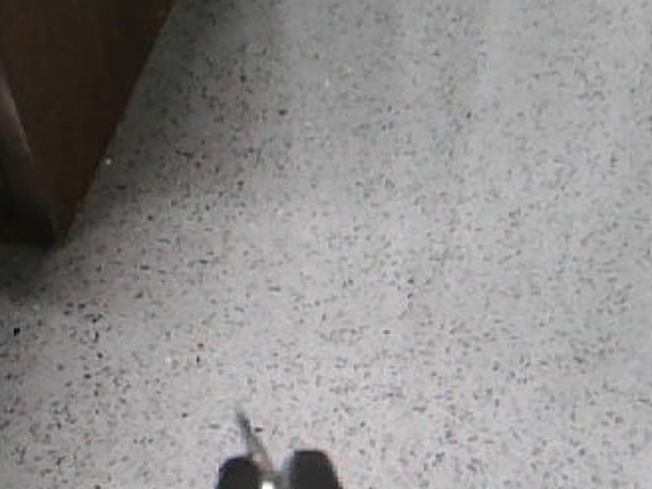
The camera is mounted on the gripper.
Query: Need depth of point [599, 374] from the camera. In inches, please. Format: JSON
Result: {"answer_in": 12.1}
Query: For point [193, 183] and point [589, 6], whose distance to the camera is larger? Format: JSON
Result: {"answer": "point [589, 6]"}
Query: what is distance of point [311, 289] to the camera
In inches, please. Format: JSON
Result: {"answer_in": 13.0}
